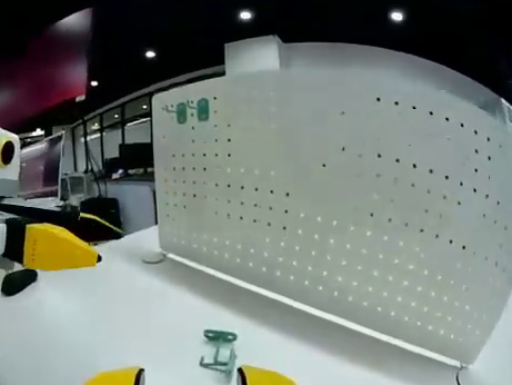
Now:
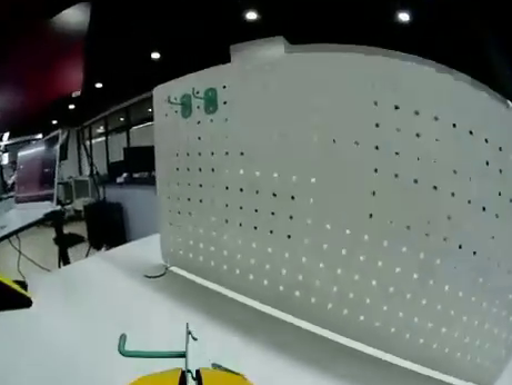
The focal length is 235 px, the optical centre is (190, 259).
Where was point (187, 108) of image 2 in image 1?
[181, 115]
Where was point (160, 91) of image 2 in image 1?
[157, 100]
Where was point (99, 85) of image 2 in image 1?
[94, 83]
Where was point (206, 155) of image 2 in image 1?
[199, 156]
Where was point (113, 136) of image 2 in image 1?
[108, 133]
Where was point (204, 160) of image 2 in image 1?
[198, 161]
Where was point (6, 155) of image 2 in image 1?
hidden
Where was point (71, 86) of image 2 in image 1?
[74, 87]
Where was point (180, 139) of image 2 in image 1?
[176, 142]
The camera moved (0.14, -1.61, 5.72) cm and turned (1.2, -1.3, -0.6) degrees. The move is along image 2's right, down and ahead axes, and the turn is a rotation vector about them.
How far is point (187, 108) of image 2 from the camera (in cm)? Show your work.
Same point in image 1: (181, 115)
Lens distortion: too large to triangulate
Estimated depth ~ 32.6 cm
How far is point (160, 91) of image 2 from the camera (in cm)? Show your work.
Same point in image 1: (157, 100)
Lens distortion: too large to triangulate
Estimated depth ~ 34.8 cm
